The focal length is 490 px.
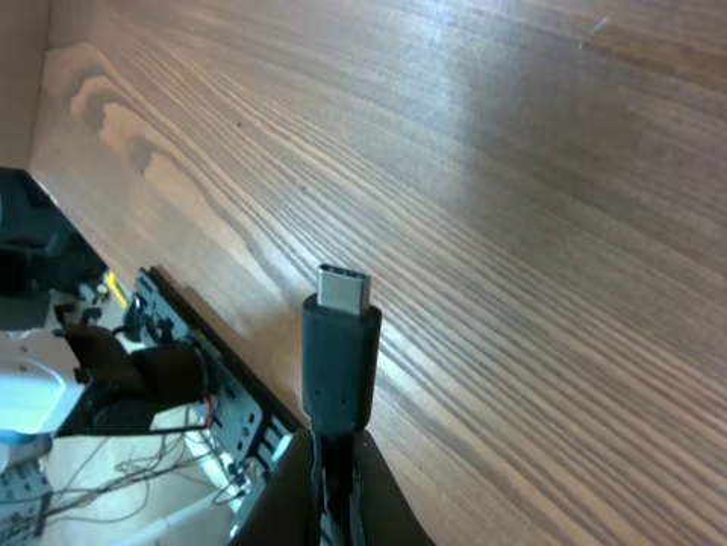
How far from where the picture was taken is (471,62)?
324 millimetres

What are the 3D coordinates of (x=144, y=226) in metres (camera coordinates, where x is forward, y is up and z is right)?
(0.562, 0.054, -0.257)

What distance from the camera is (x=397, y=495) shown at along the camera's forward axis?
0.068 m

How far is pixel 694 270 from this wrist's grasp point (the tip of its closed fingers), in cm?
24.7

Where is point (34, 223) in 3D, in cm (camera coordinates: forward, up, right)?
(151.9, 16.0, -106.5)

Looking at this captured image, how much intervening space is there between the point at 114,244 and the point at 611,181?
557 millimetres

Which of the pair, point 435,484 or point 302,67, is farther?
point 302,67

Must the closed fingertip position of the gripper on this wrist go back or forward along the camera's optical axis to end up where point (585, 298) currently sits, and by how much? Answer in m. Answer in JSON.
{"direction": "forward", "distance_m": 0.199}

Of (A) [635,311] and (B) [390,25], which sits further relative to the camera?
(B) [390,25]

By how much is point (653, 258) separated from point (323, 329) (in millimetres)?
251

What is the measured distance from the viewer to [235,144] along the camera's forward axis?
1.513 feet

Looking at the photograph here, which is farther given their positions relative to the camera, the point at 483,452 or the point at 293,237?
the point at 293,237

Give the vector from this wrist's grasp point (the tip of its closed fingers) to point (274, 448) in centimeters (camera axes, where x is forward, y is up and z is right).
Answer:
(32.9, -11.8, -7.2)

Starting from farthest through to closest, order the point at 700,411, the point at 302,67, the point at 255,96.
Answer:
1. the point at 255,96
2. the point at 302,67
3. the point at 700,411

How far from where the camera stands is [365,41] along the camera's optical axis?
0.371m

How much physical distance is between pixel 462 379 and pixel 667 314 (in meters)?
0.128

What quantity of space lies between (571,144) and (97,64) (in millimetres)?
588

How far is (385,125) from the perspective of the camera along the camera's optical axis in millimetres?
365

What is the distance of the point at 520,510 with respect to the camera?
32.3cm

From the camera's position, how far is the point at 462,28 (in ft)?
1.071

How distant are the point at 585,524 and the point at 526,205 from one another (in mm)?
195

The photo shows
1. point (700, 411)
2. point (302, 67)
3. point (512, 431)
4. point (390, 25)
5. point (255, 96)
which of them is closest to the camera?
point (700, 411)

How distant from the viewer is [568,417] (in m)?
0.303

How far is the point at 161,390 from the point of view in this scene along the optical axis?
1.399 feet

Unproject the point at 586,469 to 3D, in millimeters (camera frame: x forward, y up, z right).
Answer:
(299, -117, 132)

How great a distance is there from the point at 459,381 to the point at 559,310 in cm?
8.4

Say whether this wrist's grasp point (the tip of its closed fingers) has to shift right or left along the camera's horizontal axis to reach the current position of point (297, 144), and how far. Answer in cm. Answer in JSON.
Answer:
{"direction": "left", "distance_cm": 5.0}
